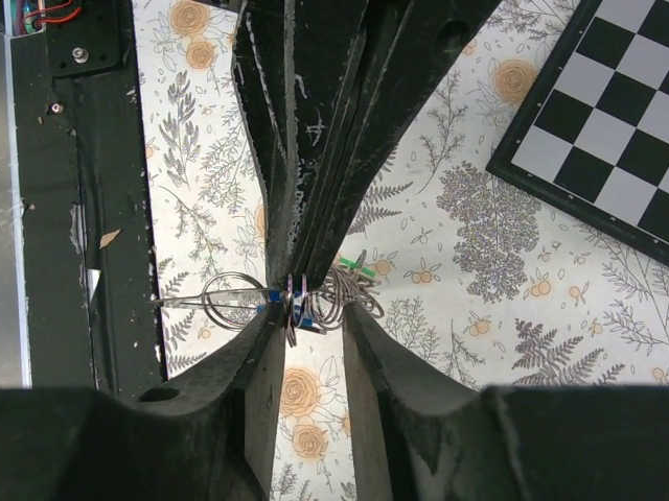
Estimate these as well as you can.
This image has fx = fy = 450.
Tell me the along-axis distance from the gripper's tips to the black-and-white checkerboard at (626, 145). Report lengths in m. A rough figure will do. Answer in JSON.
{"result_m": 0.21}

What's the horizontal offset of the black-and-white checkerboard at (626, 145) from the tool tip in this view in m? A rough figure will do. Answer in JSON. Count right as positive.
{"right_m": 0.25}

